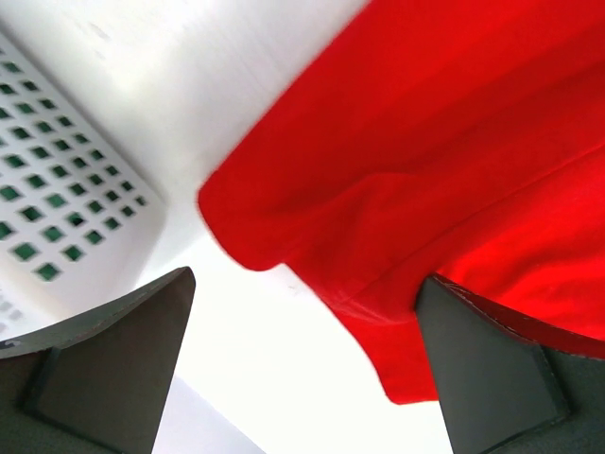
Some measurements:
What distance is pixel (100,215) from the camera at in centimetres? 16.8 cm
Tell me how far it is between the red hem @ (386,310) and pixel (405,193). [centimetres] 4.7 cm
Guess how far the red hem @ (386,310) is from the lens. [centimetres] 14.3 cm
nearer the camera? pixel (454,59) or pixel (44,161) pixel (454,59)
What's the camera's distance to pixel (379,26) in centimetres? 12.5 cm
